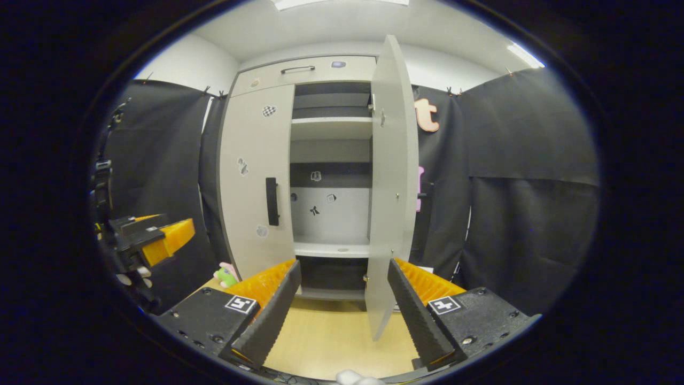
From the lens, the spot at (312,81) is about 40.3 cm away.
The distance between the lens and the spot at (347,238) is 76.0 cm.
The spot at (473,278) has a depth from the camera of 83.9 cm.
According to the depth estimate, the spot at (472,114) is 76.4 cm from the camera.
